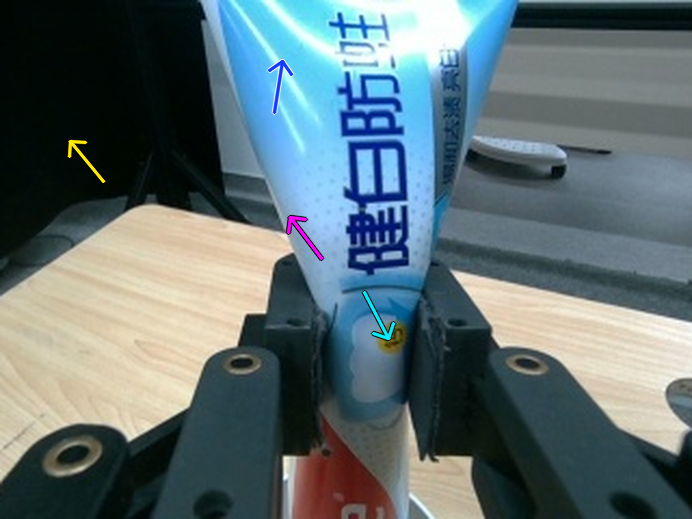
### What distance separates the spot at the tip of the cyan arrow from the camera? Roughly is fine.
86 millimeters, roughly.

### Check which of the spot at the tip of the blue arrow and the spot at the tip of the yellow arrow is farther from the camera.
It's the spot at the tip of the yellow arrow.

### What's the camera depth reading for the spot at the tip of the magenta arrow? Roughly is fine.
Maybe 82 millimeters.

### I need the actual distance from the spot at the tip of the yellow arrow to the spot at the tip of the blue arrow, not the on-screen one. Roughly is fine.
Somewhere around 1498 millimeters.

